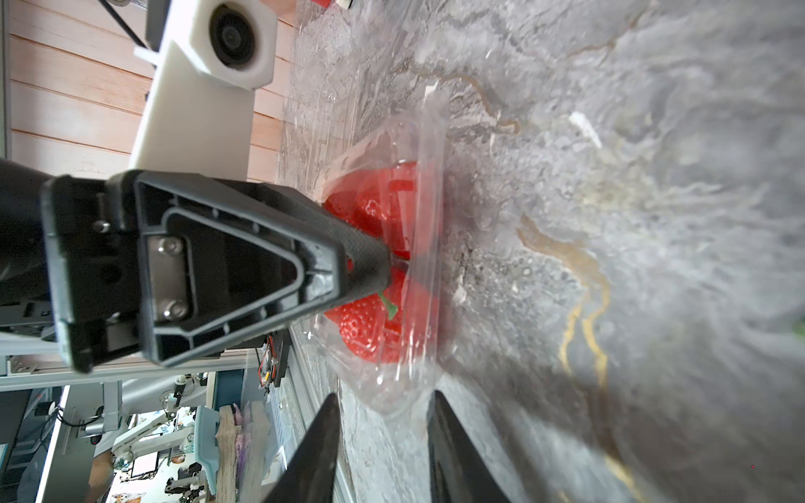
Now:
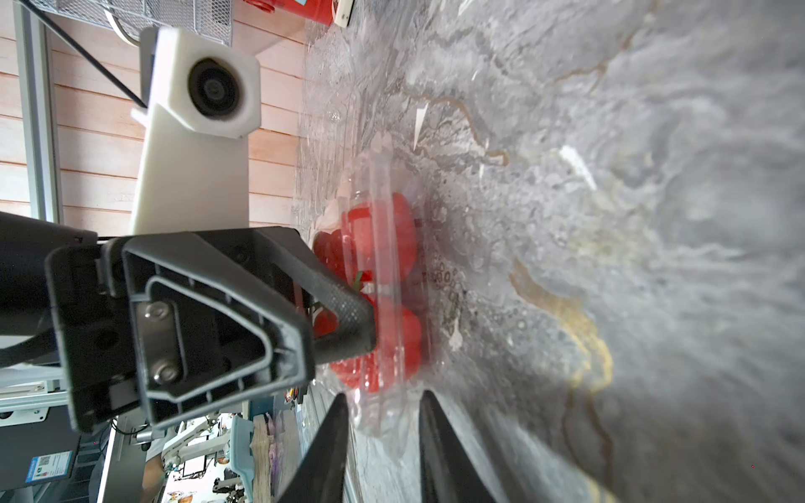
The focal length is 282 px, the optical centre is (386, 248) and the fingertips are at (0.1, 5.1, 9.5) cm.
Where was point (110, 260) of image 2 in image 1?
[122, 191]
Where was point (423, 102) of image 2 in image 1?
[433, 79]
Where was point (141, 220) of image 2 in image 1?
[145, 160]
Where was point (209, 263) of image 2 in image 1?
[231, 197]
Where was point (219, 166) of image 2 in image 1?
[227, 116]
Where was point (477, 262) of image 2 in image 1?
[485, 222]
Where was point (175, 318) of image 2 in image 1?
[188, 255]
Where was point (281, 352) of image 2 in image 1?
[313, 274]
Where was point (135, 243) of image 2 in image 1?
[149, 175]
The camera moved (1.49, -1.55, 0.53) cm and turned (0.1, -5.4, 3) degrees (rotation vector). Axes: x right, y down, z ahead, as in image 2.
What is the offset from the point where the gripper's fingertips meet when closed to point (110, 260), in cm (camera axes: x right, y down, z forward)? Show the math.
Same point in image 1: (122, 191)
Lens distortion: small
With the camera's turn undone = (122, 191) rotated by (-0.1, 5.4, -3) degrees = (166, 208)
Parallax in x = 166 - 110 = 56 px
Pixels from centre = 166 - 386 = -220 px
Depth = (focal length · move right - pixels from centre · move ahead) / parallax = (282 · 1.49 - (-220) · 0.53) / 56 = (420.18 - (-116.6)) / 56 = 536.78 / 56 = 9.6 cm
Right of the camera = (x - centre x) · depth / focal length = (110 - 386) · 9.6 / 282 = -9.4 cm
Down from the camera = (y - centre y) · depth / focal length = (260 - 248) · 9.6 / 282 = 0.4 cm
Offset = (right, down, depth) - fingertips = (-9.4, 0.4, 9.6) - (0.1, 5.1, 9.5) = (-9.5, -4.7, 0.1) cm
If I closed now, would that point be between the fingertips? no
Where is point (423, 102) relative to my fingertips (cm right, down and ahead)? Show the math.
Same point in image 1: (433, 79)
Lens distortion: small
With the camera's turn undone = (433, 79) rotated by (-0.1, 5.4, -3) degrees = (452, 73)
Parallax in x = 452 - 423 = 29 px
Pixels from centre = 452 - 386 = 66 px
Depth = (focal length · move right - pixels from centre · move ahead) / parallax = (282 · 1.49 - 66 · 0.53) / 29 = (420.18 - 34.98) / 29 = 385.2 / 29 = 13.3 cm
Right of the camera ≈ 1.8 cm
Down from the camera ≈ -6.4 cm
Offset = (right, down, depth) - fingertips = (1.8, -6.4, 13.3) - (0.1, 5.1, 9.5) = (1.7, -11.5, 3.8) cm
If I closed now, would that point be between the fingertips? no
